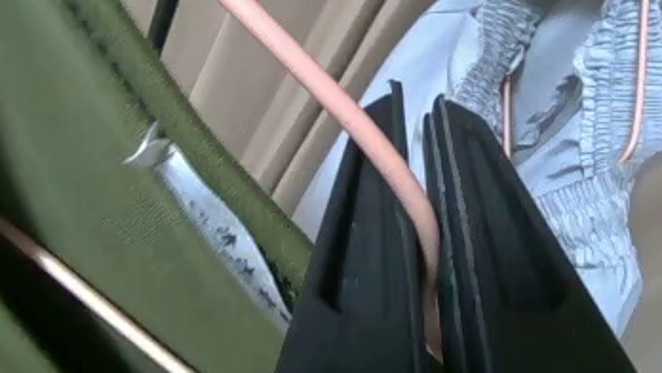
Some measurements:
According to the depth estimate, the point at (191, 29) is 40.5 inches from the camera.
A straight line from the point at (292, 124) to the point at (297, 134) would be 0.8 inches long.
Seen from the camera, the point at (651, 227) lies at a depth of 24.5 inches.
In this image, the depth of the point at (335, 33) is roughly 33.1 inches.
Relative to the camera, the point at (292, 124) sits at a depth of 38.5 inches.
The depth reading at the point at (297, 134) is 38.9 inches.
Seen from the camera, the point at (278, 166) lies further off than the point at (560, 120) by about 26.3 inches.
